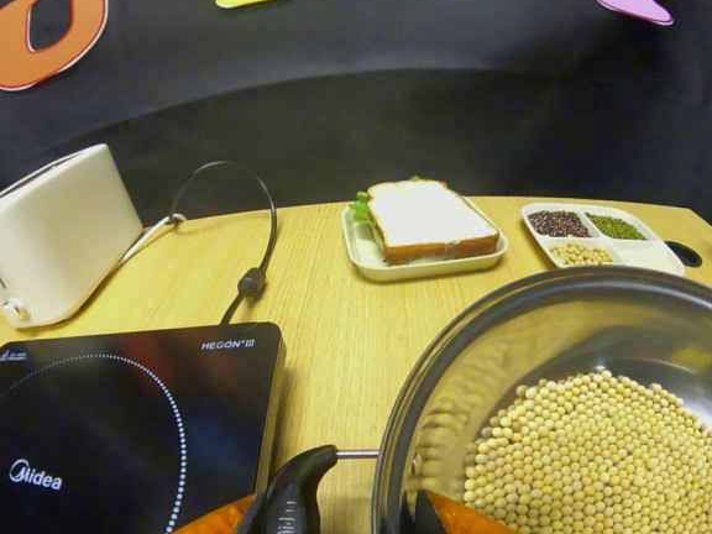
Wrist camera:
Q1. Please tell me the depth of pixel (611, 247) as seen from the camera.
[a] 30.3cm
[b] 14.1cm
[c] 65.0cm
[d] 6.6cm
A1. a

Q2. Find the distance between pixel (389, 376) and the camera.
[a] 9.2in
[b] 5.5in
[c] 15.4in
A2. a

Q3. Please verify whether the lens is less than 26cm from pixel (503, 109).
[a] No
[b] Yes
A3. a

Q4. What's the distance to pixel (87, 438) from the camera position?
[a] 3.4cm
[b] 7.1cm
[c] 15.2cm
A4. c

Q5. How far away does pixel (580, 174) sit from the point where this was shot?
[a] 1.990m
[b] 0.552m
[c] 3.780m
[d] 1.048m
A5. b

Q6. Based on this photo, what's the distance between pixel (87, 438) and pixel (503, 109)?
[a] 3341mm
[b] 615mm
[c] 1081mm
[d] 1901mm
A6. b

